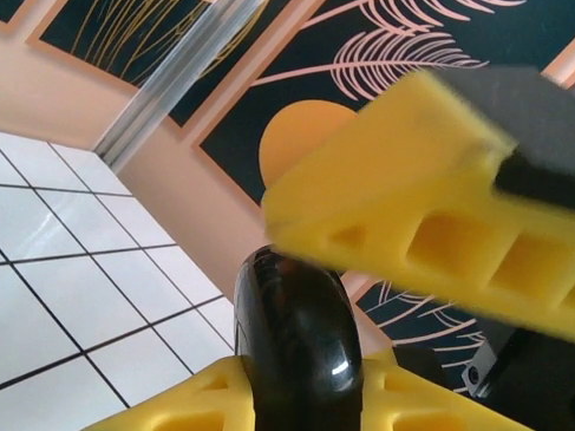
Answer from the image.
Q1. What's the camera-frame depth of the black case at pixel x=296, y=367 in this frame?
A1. 0.072m

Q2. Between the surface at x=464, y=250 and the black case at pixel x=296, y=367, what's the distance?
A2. 0.031m

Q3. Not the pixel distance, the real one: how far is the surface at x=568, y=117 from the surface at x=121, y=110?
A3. 0.755m

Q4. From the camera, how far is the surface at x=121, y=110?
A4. 0.744m

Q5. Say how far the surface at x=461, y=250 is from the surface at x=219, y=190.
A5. 0.690m

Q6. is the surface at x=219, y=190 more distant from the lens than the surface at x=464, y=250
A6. yep

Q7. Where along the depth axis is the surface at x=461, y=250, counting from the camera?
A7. 0.070m

